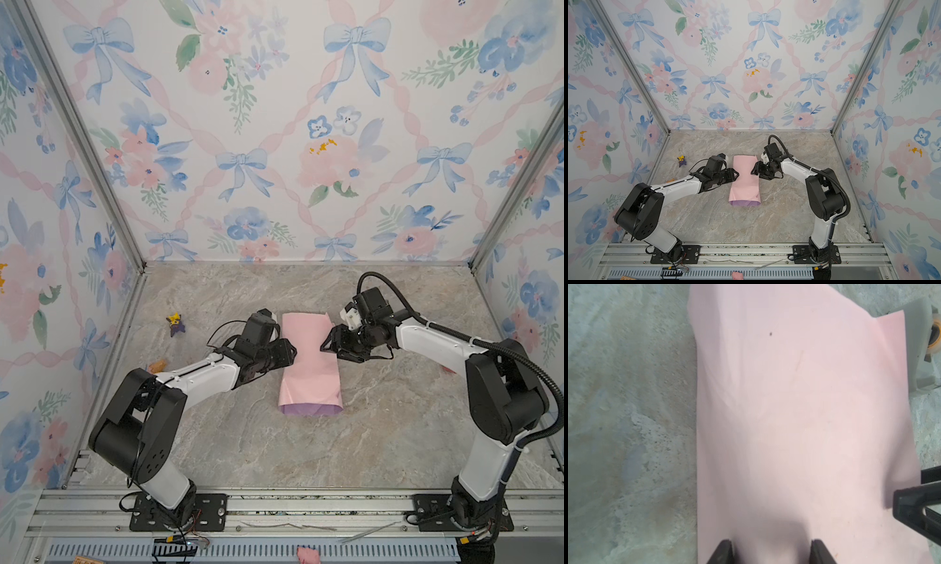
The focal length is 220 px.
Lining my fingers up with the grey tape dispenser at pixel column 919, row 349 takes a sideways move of 195 millimeters right.
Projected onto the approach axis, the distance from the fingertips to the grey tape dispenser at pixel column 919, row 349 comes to 235 millimeters.
